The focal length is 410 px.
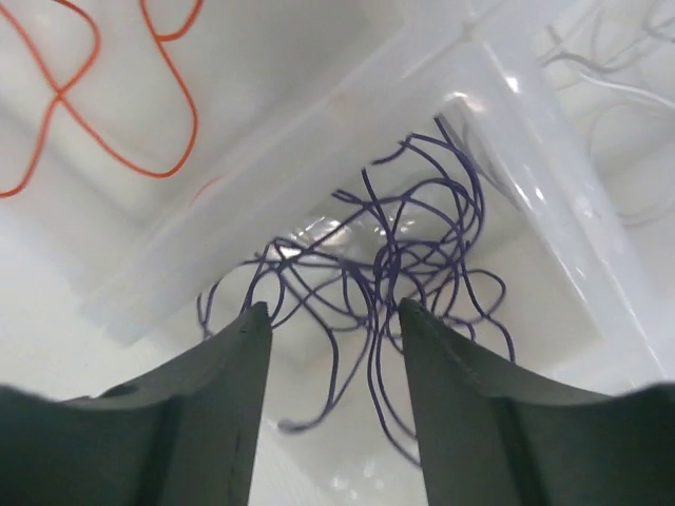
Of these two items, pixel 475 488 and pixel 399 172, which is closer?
pixel 475 488

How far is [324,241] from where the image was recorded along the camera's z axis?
0.197 meters

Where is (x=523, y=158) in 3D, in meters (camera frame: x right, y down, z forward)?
(0.051, -0.028, 0.113)

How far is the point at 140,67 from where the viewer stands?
16.0 cm

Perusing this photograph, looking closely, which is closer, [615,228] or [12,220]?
[615,228]

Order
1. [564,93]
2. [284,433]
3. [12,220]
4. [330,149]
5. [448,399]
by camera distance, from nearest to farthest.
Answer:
[448,399]
[330,149]
[564,93]
[12,220]
[284,433]

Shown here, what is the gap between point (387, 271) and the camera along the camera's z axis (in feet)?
0.663

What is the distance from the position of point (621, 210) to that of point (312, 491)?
0.281 meters

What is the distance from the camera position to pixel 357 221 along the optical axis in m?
0.192

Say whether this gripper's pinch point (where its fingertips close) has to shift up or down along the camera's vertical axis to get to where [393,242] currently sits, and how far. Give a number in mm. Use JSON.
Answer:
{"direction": "up", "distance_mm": 25}

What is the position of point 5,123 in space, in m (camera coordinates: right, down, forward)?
(-0.138, -0.056, 0.169)

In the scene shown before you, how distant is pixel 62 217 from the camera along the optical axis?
195mm

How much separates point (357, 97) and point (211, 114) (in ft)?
0.287

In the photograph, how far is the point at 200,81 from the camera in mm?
162

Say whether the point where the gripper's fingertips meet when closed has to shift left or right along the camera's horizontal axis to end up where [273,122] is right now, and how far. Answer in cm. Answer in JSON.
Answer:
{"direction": "left", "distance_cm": 2.5}

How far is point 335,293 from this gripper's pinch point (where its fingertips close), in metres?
0.060

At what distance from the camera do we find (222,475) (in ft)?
0.287

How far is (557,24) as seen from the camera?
0.154 m

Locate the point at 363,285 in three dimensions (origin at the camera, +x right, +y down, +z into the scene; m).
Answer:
(0.012, 0.013, 0.204)

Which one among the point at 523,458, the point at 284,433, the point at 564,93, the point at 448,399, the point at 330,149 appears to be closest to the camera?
the point at 523,458

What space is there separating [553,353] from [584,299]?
3.1 cm

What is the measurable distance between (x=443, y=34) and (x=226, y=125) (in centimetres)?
10.2

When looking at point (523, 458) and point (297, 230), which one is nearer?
point (523, 458)

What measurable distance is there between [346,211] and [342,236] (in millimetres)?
13

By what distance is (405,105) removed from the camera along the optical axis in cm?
10.6

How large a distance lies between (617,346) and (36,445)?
0.536 ft

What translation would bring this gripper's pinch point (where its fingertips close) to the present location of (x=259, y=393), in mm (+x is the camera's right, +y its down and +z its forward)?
(-23, 24, -22)
